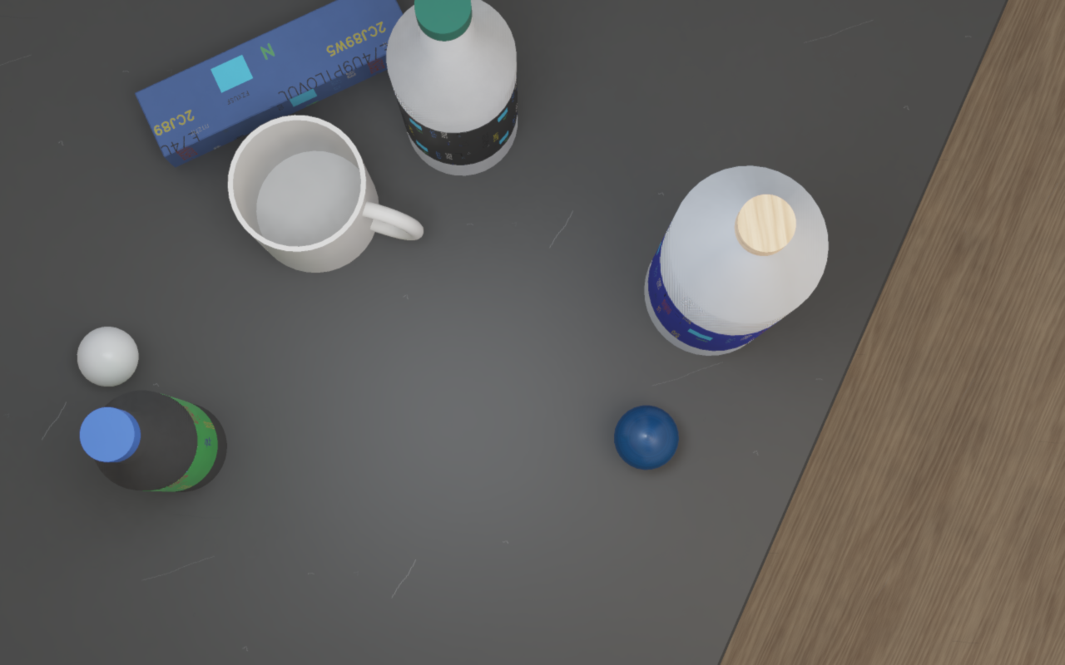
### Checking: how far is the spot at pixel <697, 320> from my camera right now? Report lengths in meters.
1.12 m.

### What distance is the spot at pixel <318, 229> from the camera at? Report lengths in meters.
1.29 m.

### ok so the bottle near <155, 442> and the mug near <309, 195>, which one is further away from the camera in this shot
The mug.

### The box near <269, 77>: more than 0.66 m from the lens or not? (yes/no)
Yes.

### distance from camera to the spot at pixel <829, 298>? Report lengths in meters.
1.29 m.

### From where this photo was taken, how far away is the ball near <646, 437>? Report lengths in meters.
1.24 m.

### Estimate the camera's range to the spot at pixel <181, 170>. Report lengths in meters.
1.30 m.

